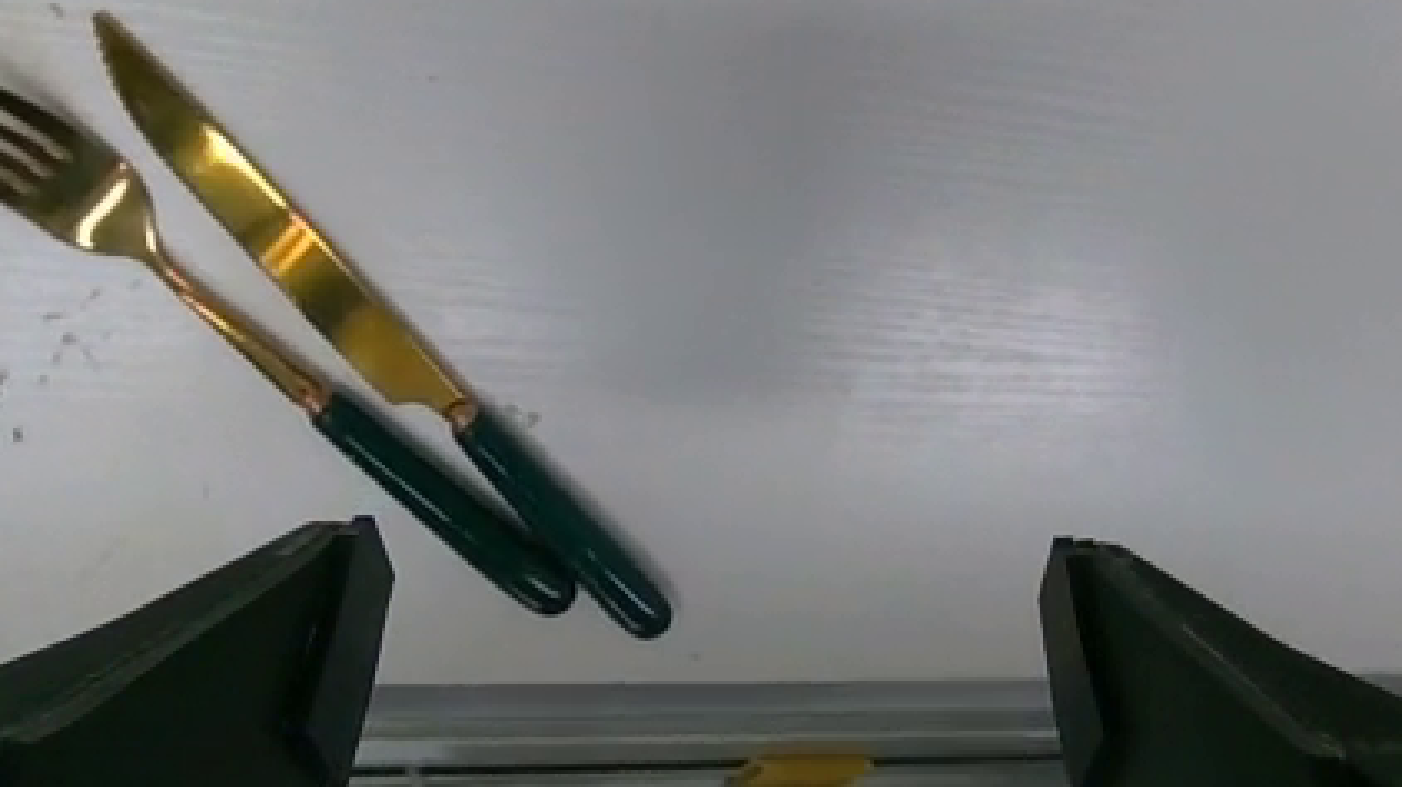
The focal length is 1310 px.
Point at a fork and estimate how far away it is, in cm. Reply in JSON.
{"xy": [1, 144], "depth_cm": 26.9}
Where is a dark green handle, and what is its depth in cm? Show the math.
Position in the image: (400, 466)
Opposite edges: (328, 409), (570, 606)
Span in pixels = √((570 − 328)² + (606 − 409)²) = 312 px
Physical span ≈ 7.9 cm
Distance from the camera = focal length × physical span ÷ span in pixels = 1310 × 7.9 ÷ 312 = 33.2 cm
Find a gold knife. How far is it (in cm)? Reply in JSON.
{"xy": [184, 134], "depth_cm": 27.7}
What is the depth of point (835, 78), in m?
0.297
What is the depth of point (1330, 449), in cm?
37.2
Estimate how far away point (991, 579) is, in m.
0.372
